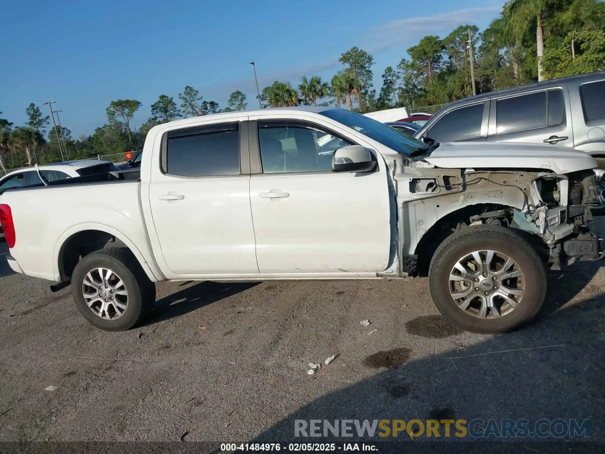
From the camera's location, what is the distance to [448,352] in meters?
3.79

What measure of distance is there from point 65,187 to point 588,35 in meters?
28.9

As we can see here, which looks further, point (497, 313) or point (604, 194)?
point (604, 194)

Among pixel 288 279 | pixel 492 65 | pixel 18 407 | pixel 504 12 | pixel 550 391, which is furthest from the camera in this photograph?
pixel 492 65

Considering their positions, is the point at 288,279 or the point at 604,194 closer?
the point at 288,279

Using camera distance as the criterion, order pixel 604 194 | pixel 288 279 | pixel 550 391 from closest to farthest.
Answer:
1. pixel 550 391
2. pixel 288 279
3. pixel 604 194

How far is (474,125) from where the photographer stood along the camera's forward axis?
6.88 metres

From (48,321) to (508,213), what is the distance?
16.5 ft

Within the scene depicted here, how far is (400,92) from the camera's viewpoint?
67312 mm

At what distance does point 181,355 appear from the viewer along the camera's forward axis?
4324 mm

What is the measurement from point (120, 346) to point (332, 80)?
150ft

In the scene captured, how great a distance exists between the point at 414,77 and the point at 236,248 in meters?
69.2

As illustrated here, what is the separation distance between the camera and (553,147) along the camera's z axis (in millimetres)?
4227

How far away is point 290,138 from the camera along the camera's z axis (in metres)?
4.42

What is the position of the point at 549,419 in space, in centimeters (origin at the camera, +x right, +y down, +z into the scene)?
(146, 113, 288)

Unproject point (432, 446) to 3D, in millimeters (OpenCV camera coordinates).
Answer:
(742, 1252, 2787)

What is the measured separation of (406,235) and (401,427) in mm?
1646

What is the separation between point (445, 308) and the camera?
4.02 meters

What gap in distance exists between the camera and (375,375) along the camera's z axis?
361 cm

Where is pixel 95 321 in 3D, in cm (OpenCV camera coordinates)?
(-210, 96, 495)

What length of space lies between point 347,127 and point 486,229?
146 centimetres

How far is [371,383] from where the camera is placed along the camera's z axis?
3494 millimetres

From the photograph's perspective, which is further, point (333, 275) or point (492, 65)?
point (492, 65)
